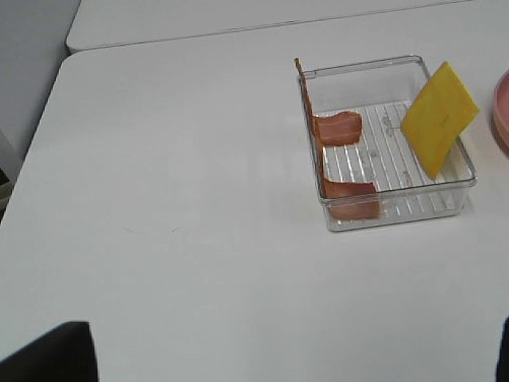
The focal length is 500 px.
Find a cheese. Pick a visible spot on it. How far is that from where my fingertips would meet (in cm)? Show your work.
Where the fingertips would meet: at (296, 353), depth ≈ 12.1 cm
Cheese: at (444, 109), depth ≈ 46.7 cm
Forward = object depth − fingertip depth = 46.7 − 12.1 = 34.6 cm
Right of the fingertips ≈ 13.7 cm
Down from the fingertips ≈ -13.6 cm
Straight-line distance = √(forward² + right² + down²) = √(34.6² + 13.7² + (-13.6)²) = 39.6 cm
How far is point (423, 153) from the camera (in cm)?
49.0
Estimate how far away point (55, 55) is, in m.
0.686
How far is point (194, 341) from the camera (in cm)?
39.6
